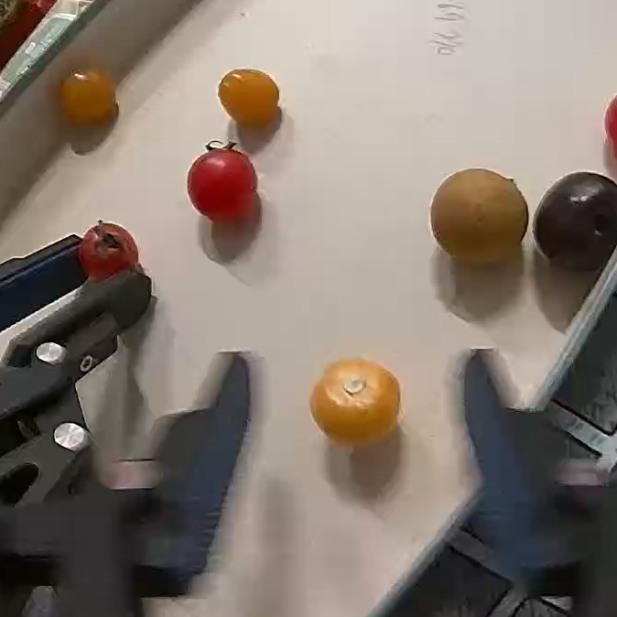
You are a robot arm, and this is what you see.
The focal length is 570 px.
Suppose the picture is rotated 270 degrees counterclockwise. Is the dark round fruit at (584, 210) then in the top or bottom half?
bottom
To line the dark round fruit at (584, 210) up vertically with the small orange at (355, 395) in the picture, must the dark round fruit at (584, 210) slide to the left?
yes
